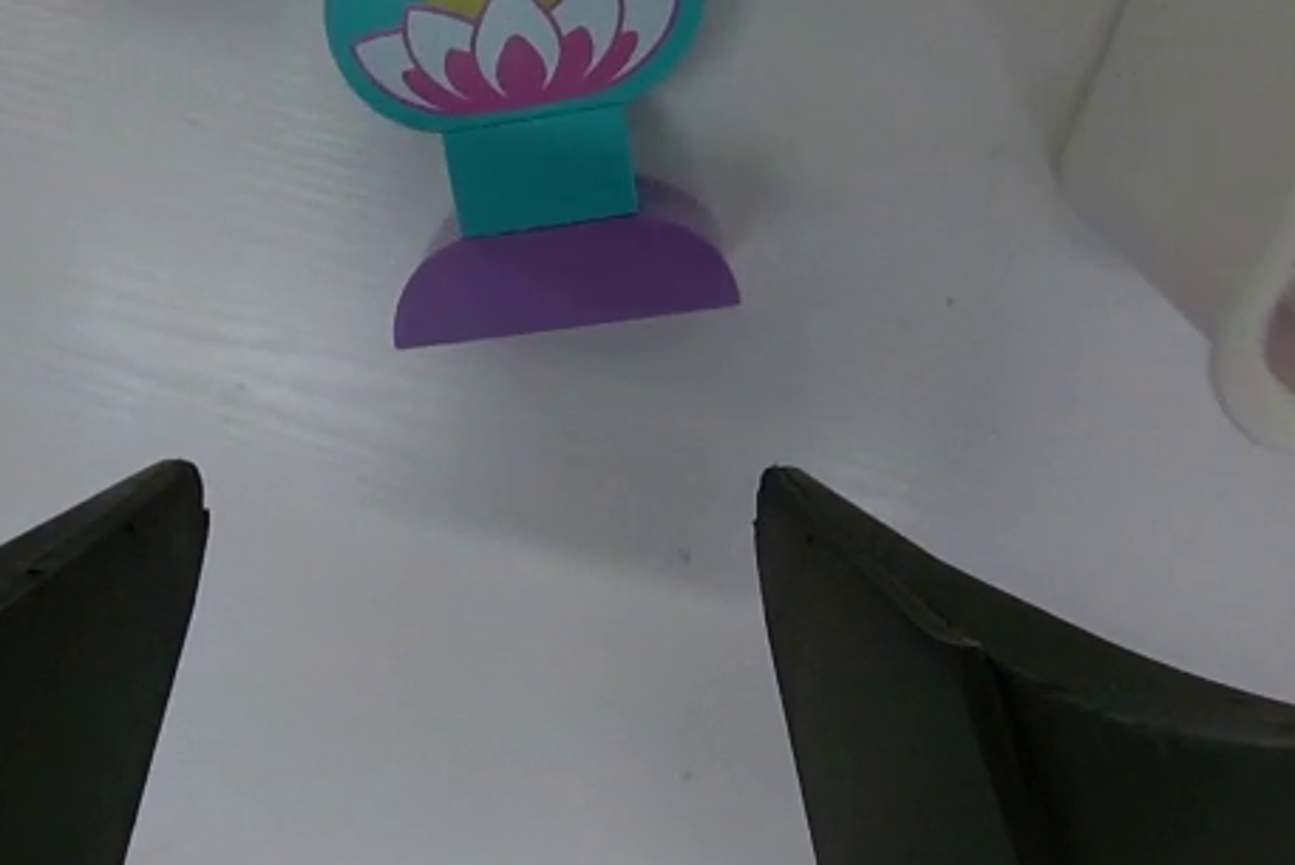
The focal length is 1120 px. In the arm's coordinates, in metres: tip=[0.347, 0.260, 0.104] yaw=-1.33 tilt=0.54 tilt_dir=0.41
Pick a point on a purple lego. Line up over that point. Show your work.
Purple lego: at (653, 262)
Where the gripper would land: (519, 346)
Offset right in the picture ≈ 0.023 m
Offset up in the picture ≈ 0.016 m
Picture right, in the arm's axes = (cos(yaw), sin(yaw)) = (cos(-1.33), sin(-1.33)) = (0.238, -0.971)
Picture up, in the arm's axes = (-sin(yaw), cos(yaw)) = (0.971, 0.238)
Move = offset right × picture right + offset up × picture up = 0.023 × (0.238, -0.971) + 0.016 × (0.971, 0.238) = (0.021, -0.019) m
New position = tip + move = (0.347, 0.260) + (0.021, -0.019) = (0.368, 0.241) m
Distance to move = √(0.021² + (-0.019)²) = 0.028 m
Lined up to begin with (within 0.02 m)? 0.028 ≥ 0.02, so no
